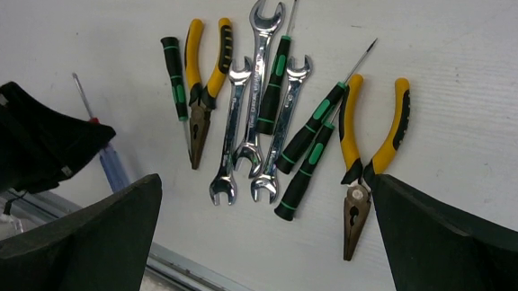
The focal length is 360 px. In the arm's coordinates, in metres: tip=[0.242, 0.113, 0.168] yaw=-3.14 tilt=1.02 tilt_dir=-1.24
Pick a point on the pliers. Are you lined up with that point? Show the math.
Pliers: pixel (360, 177)
Going straight down, the gripper lands at: (361, 172)
Offset right in the picture ≈ -0.001 m
Offset up in the picture ≈ -0.004 m
Picture right, in the arm's axes = (cos(yaw), sin(yaw)) = (cos(-3.14), sin(-3.14)) = (-1.000, -0.002)
Picture up, in the arm's axes = (-sin(yaw), cos(yaw)) = (0.002, -1.000)
Move = offset right * picture right + offset up * picture up = -0.001 * (-1.000, -0.002) + (-0.004) * (0.002, -1.000) = (0.001, 0.004) m
Goal = tip + move = (0.242, 0.113) + (0.001, 0.004) = (0.243, 0.117) m
Distance to move = sqrt(0.001^2 + 0.004^2) = 0.004 m
Lined up (within 0.02 m)? 0.004 < 0.02, so yes
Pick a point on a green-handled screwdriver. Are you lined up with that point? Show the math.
Green-handled screwdriver: pixel (270, 102)
Going straight down, the gripper lands at: (361, 172)
Offset right in the picture ≈ -0.086 m
Offset up in the picture ≈ 0.067 m
Picture right, in the arm's axes = (cos(yaw), sin(yaw)) = (cos(-3.14), sin(-3.14)) = (-1.000, -0.002)
Picture up, in the arm's axes = (-sin(yaw), cos(yaw)) = (0.002, -1.000)
Move = offset right * picture right + offset up * picture up = -0.086 * (-1.000, -0.002) + 0.067 * (0.002, -1.000) = (0.086, -0.067) m
Goal = tip + move = (0.242, 0.113) + (0.086, -0.067) = (0.328, 0.046) m
Distance to move = sqrt(0.086^2 + (-0.067)^2) = 0.109 m
Lined up (within 0.02 m)? 0.109 >= 0.02, so no
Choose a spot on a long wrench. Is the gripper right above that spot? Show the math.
Long wrench: pixel (263, 27)
Going straight down, the gripper lands at: (361, 172)
Offset right in the picture ≈ -0.094 m
Offset up in the picture ≈ 0.146 m
Picture right, in the arm's axes = (cos(yaw), sin(yaw)) = (cos(-3.14), sin(-3.14)) = (-1.000, -0.002)
Picture up, in the arm's axes = (-sin(yaw), cos(yaw)) = (0.002, -1.000)
Move = offset right * picture right + offset up * picture up = -0.094 * (-1.000, -0.002) + 0.146 * (0.002, -1.000) = (0.094, -0.146) m
Goal = tip + move = (0.242, 0.113) + (0.094, -0.146) = (0.336, -0.033) m
Distance to move = sqrt(0.094^2 + (-0.146)^2) = 0.174 m
Lined up (within 0.02 m)? 0.174 >= 0.02, so no
